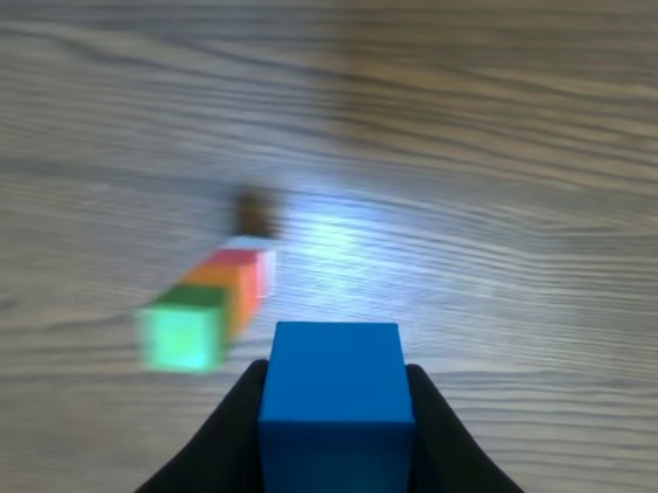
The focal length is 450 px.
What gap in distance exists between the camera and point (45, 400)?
29.4cm

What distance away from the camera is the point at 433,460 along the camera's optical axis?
2.49 inches

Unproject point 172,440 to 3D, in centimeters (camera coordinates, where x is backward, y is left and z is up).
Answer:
(-29.5, 10.4, -12.9)

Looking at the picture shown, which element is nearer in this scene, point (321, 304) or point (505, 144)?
point (505, 144)

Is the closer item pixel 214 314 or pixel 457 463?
pixel 457 463

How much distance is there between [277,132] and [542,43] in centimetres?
13.7

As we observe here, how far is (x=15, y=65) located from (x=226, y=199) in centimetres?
13.0

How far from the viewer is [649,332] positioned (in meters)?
0.251

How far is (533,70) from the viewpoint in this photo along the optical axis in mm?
219

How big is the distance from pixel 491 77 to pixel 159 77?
16.8 centimetres

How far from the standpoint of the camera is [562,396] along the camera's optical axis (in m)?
0.266

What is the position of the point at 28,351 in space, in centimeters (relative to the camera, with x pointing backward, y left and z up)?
(-28.4, 19.2, -6.7)

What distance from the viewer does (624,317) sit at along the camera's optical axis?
0.819 ft

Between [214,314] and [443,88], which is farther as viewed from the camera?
[443,88]

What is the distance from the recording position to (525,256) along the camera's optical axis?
0.800 feet

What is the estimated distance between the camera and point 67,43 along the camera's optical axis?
23.2 cm

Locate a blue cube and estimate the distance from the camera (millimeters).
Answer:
(336, 390), 76 millimeters

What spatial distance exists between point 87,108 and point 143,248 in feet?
0.264
